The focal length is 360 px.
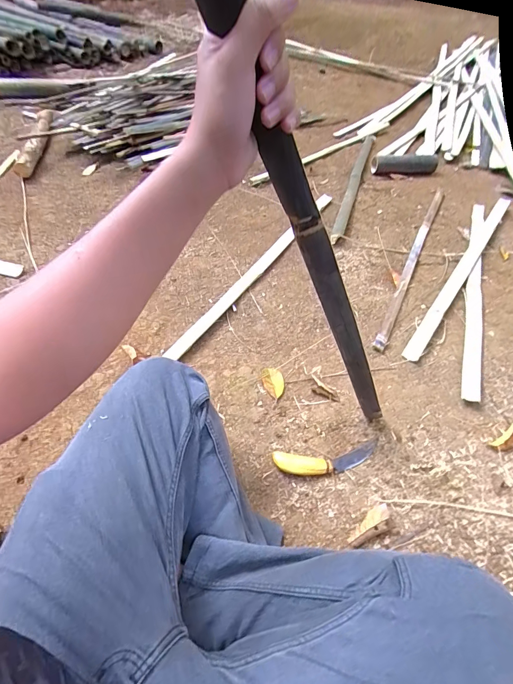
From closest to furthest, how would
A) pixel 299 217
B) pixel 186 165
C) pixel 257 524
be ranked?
pixel 186 165 → pixel 299 217 → pixel 257 524

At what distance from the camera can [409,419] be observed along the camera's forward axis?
758 mm

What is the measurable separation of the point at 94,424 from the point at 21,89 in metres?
1.982

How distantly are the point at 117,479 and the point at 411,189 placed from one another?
1436 mm

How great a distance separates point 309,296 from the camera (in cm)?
99.8

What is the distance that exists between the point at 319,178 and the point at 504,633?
1.423 m

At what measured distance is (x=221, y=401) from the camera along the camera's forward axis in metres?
0.789

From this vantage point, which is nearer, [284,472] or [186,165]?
[186,165]

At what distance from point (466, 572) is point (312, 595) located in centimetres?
16.6

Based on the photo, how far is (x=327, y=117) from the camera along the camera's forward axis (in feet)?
6.077

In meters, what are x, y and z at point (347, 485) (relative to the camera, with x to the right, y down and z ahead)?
(0.169, 0.266, 0.670)

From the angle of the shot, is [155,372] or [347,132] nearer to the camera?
[155,372]

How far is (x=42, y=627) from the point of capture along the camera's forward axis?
354 mm

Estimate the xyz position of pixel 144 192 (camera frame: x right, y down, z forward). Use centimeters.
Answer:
(-8.7, -11.6, 28.2)

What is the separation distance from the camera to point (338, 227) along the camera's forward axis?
3.872ft

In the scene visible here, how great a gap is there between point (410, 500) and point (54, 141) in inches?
71.02

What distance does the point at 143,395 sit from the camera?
20.63 inches

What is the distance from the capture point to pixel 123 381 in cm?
55.2

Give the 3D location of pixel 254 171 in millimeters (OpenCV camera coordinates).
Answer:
(-9, -645, 1370)

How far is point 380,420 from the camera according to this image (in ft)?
2.475

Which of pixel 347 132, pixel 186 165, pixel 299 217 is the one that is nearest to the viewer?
pixel 186 165

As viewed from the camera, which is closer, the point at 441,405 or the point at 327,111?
the point at 441,405

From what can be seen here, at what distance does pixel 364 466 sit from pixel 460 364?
0.368 meters
